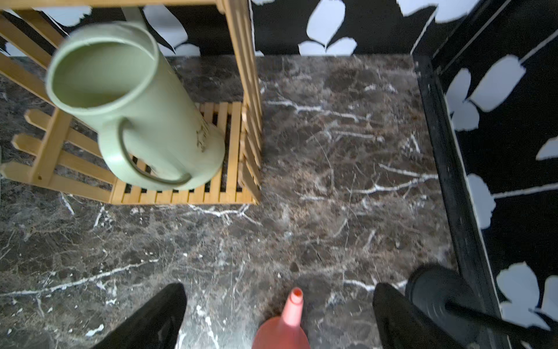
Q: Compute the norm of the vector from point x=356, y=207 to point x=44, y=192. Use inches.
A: 25.1 inches.
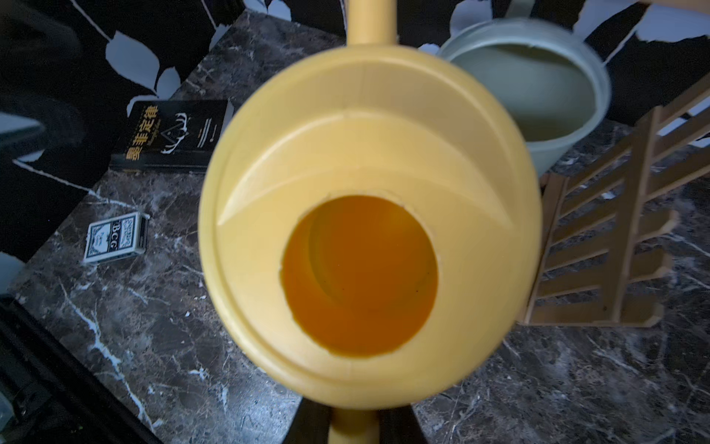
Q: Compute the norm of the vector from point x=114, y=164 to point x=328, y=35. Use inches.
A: 19.0 inches.
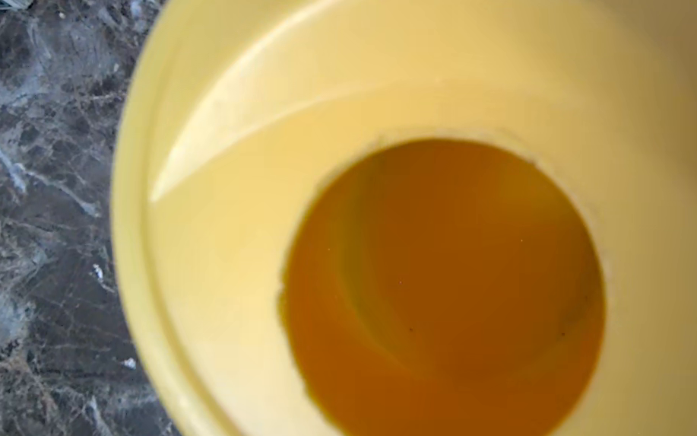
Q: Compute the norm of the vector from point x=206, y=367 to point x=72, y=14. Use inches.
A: 9.5 inches.
